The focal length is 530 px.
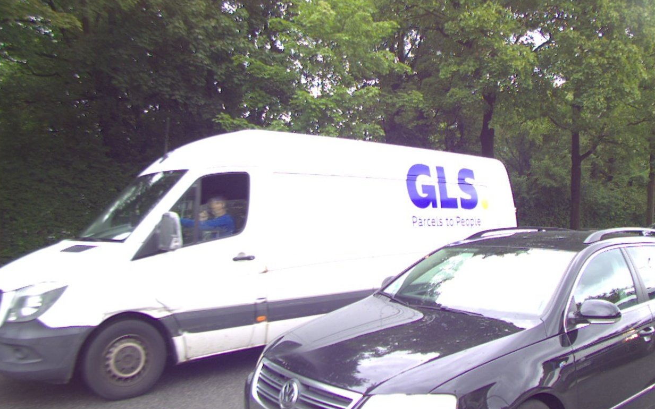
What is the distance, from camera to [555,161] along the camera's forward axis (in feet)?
99.0

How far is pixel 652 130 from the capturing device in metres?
22.8

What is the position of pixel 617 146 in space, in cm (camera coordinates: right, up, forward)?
(1059, 204, 1881)

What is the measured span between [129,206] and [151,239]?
170cm

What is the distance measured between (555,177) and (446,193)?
24.6m

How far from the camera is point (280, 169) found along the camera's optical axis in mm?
5864

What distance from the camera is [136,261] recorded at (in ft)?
15.9

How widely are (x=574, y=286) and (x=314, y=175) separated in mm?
3131

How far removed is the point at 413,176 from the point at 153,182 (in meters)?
3.34

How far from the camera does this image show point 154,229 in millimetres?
4976

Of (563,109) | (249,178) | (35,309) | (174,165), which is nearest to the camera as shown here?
(35,309)

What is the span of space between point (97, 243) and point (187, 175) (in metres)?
1.05

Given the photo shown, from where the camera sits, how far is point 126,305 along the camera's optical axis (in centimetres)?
472

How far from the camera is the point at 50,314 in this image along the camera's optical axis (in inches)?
174

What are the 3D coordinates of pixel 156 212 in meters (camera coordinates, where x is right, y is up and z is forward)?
(-1.61, -0.08, 5.09)

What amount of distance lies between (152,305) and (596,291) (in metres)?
3.73

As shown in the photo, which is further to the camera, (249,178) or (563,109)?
(563,109)

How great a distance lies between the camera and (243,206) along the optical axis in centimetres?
565

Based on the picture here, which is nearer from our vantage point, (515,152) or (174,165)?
(174,165)

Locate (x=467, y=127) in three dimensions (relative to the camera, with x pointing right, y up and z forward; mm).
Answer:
(7754, 4083, 28947)

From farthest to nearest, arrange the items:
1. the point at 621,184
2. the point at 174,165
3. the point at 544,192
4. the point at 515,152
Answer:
the point at 621,184 > the point at 515,152 > the point at 544,192 > the point at 174,165

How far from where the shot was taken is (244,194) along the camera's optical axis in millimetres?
6295

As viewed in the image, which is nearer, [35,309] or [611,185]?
[35,309]
